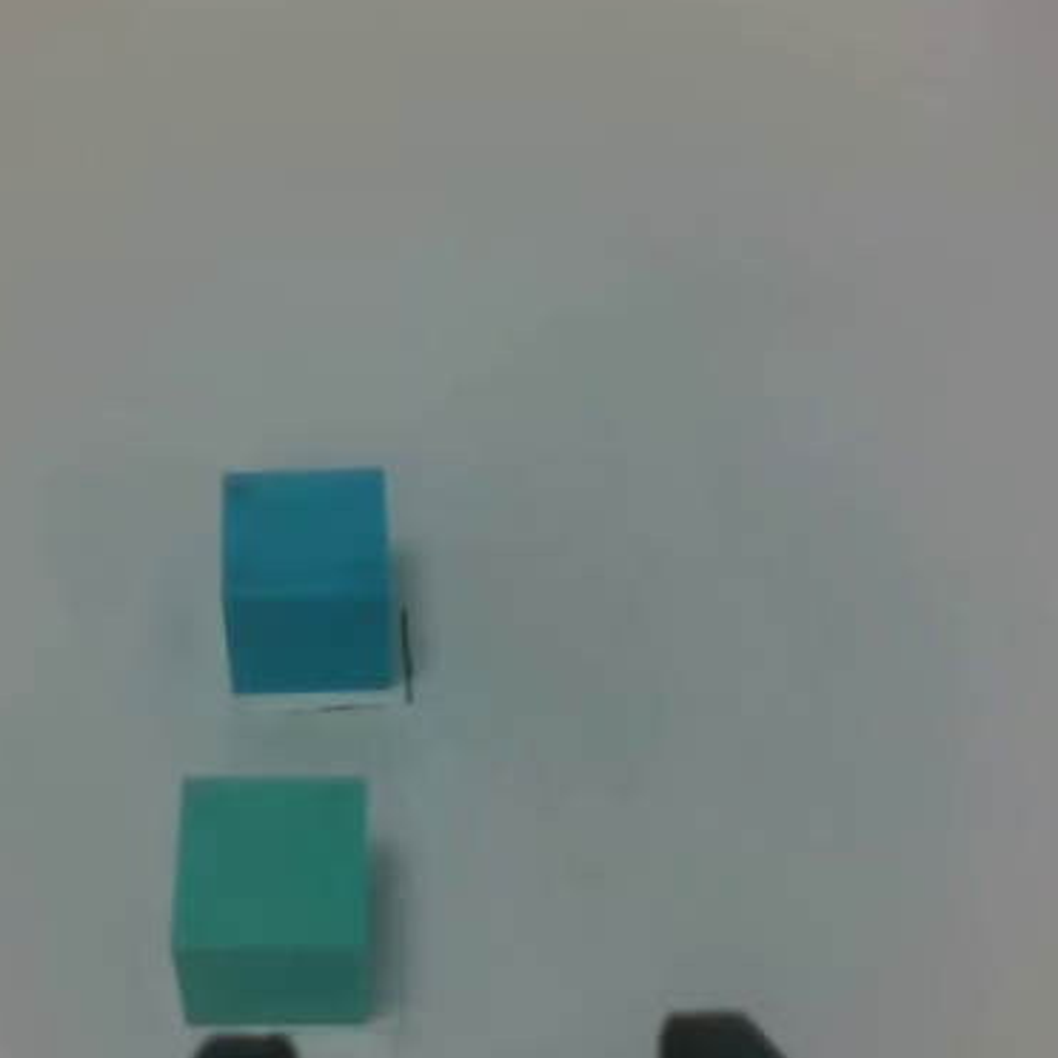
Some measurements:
- The sky-blue cube at (x=309, y=577) and the teal-green cube at (x=272, y=899): distance?
- approximately 8.6 cm
- With the gripper opened to 7 cm, will the sky-blue cube at (x=309, y=577) fit between the fingers?
- yes
- How far is the sky-blue cube at (x=309, y=577) from where the picture was taken?
- approximately 41.0 cm
- Any idea how wide the teal-green cube at (x=272, y=899) is?
- approximately 4.1 cm
